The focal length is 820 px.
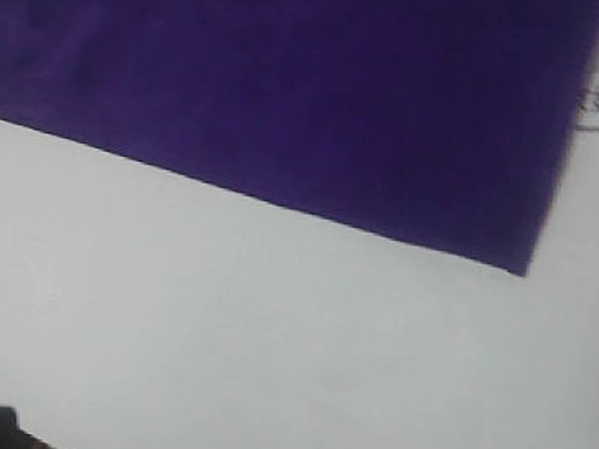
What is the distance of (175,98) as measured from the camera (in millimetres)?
363

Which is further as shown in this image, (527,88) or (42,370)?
(42,370)

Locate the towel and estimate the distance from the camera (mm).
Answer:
(292, 45), 339 mm

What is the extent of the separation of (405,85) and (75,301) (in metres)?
0.18

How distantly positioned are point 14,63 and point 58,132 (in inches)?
1.78

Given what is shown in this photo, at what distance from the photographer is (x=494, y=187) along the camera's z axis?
30.3 centimetres

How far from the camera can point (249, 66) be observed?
347 mm

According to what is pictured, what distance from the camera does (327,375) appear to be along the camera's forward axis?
326mm

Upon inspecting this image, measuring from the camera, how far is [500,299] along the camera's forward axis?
0.30m

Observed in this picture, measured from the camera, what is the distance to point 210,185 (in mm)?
354

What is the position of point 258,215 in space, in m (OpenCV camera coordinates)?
(-0.017, -0.004, 0.343)

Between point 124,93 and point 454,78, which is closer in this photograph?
point 454,78

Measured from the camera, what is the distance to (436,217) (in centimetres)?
31.0

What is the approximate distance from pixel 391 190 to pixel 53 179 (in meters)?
0.17

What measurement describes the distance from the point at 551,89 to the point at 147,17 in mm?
180

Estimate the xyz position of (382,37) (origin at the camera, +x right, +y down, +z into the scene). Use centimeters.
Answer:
(3.2, -7.3, 32.4)

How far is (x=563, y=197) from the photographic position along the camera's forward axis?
0.29 m
